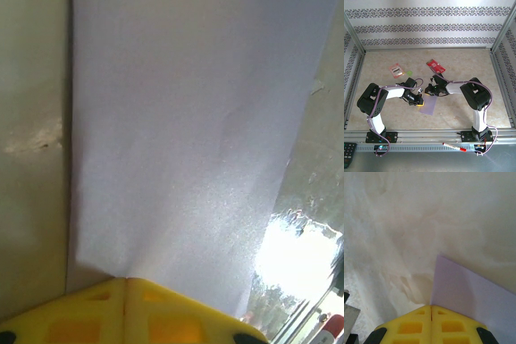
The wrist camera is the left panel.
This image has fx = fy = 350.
can u tell if the paper seen at x=189, y=129 is left or right of gripper
Use a full sentence.

In the photo, the paper seen at x=189, y=129 is found to the right of the gripper.

How far past the fingertips, in the pointing direction, is the paper seen at x=189, y=129? Use a full sentence.

The remaining forward travel before the fingers are even with the paper seen at x=189, y=129 is 0.4 inches.

In the wrist camera's image, what's the vertical gap between the paper seen at x=189, y=129 and the gripper's pointing direction? Use a full sentence.

The TCP, moving up or down in the tool frame to center on the paper seen at x=189, y=129, needs to go 1.7 inches up.

